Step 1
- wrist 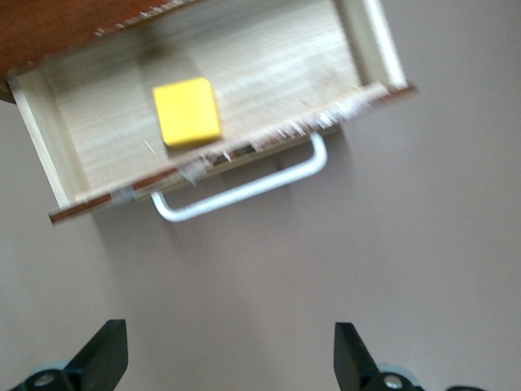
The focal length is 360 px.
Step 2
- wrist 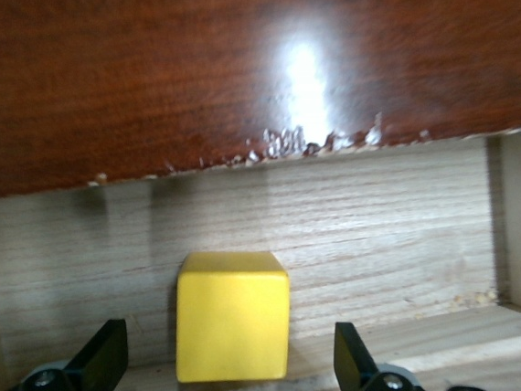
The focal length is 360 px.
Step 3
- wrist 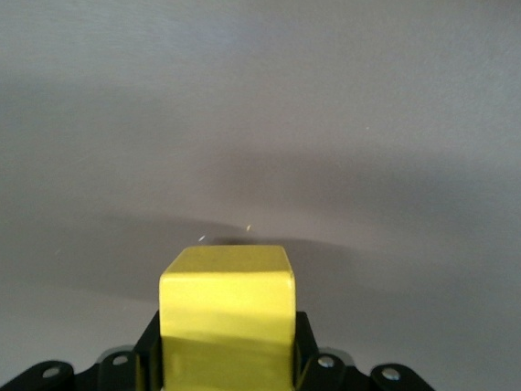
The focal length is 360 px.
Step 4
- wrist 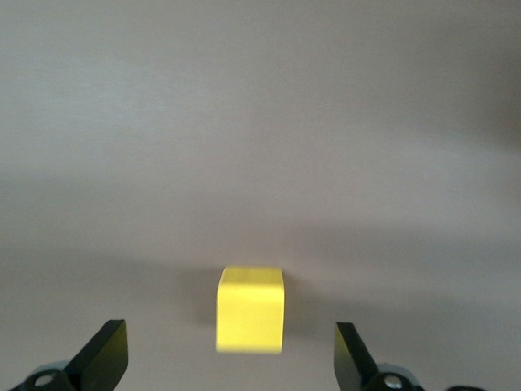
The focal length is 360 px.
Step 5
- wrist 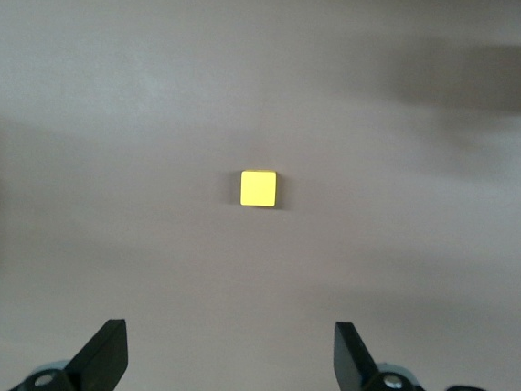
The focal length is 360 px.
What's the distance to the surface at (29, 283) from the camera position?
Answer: It's roughly 23.8 inches from the lens.
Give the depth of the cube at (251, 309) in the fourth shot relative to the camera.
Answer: Roughly 10.0 inches from the viewpoint.
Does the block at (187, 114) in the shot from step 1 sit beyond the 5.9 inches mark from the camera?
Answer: Yes
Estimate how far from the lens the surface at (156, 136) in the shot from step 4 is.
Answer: Around 11.6 inches.
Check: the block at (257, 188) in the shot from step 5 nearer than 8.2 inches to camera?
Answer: No
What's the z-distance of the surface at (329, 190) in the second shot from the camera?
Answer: That's 8.2 inches.
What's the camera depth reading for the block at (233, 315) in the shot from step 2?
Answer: The block at (233, 315) in the shot from step 2 sits about 6.1 inches away.
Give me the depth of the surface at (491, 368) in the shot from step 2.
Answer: Roughly 6.9 inches from the viewpoint.
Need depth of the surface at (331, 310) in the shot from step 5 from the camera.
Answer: Approximately 22.5 inches.
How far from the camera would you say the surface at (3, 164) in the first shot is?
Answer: Close to 19.0 inches.
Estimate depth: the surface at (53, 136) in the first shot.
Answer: Its depth is about 13.0 inches.
